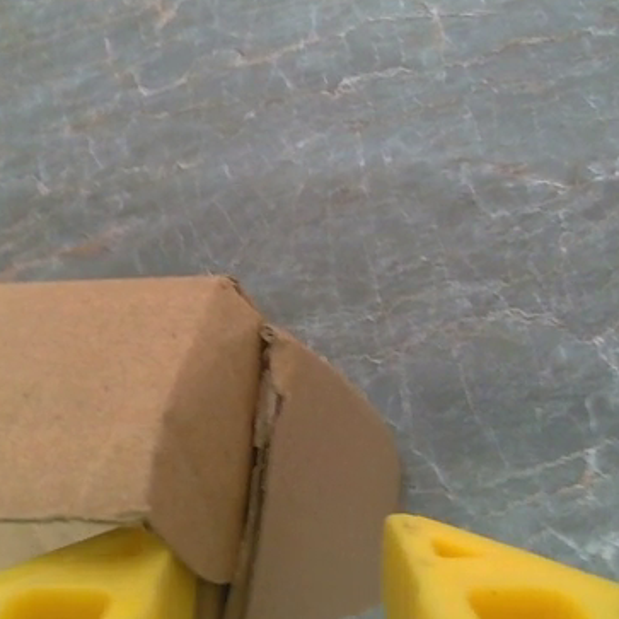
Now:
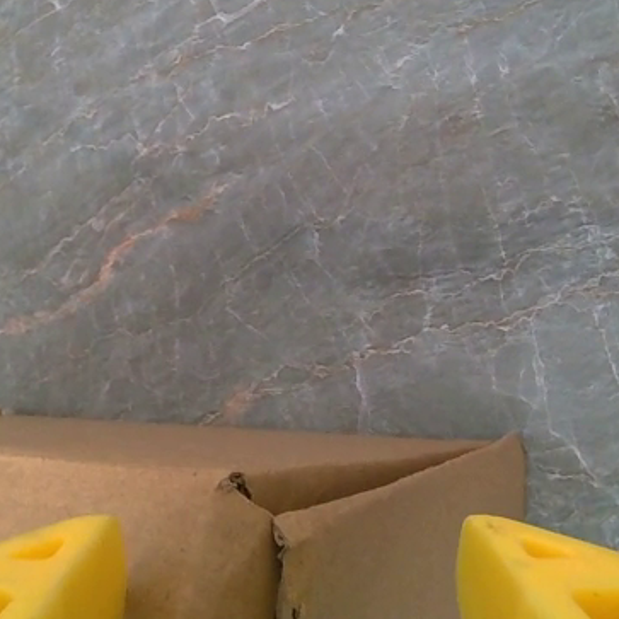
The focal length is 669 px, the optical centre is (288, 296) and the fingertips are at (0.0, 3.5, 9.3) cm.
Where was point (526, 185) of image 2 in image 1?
[401, 246]
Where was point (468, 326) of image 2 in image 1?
[344, 358]
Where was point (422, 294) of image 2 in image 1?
[304, 330]
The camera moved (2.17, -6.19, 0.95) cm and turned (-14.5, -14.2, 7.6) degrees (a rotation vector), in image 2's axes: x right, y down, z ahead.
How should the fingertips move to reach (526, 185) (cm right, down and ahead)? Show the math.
Same point in image 1: (401, 246)
Lens distortion: small
With the camera's turn undone = (401, 246) rotated by (14.5, 14.2, -7.6) degrees = (575, 28)
Parallax in y = 28 − 185 = -157 px
Pixels from centre = 28 − 296 = -268 px
Depth = (focal length × move down − pixels from centre × move ahead) ÷ parallax = (669 × (-6.19) − (-268) × 0.95) ÷ (-157) = (-4141.11 − (-254.6)) ÷ (-157) = -3886.51 ÷ (-157) = 24.8 cm
Right of the camera = (x − centre x) × depth ÷ focal length = (526 − 288) × 24.8 ÷ 669 = 8.8 cm
Down from the camera = (y − centre y) × depth ÷ focal length = (185 − 296) × 24.8 ÷ 669 = -4.1 cm
Offset = (right, down, depth) − fingertips = (8.8, -4.1, 24.8) − (0.0, 3.5, 9.3) = (8.8, -7.6, 15.5) cm
Would closing now pinch that exact spot? no
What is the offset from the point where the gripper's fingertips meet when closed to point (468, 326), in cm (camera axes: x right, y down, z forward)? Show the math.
Same point in image 1: (344, 358)
Lens distortion: small
With the camera's turn undone = (344, 358) rotated by (14.5, 14.2, -7.6) degrees = (517, 166)
Parallax in y = 166 − 326 = -160 px
Pixels from centre = 166 − 296 = -130 px
Depth = (focal length × move down − pixels from centre × move ahead) ÷ parallax = (669 × (-6.19) − (-130) × 0.95) ÷ (-160) = (-4141.11 − (-123.5)) ÷ (-160) = -4017.61 ÷ (-160) = 25.1 cm
Right of the camera = (x − centre x) × depth ÷ focal length = (468 − 288) × 25.1 ÷ 669 = 6.8 cm
Down from the camera = (y − centre y) × depth ÷ focal length = (326 − 296) × 25.1 ÷ 669 = 1.1 cm
Offset = (right, down, depth) − fingertips = (6.8, 1.1, 25.1) − (0.0, 3.5, 9.3) = (6.8, -2.4, 15.8) cm
Would closing now pinch that exact spot? no
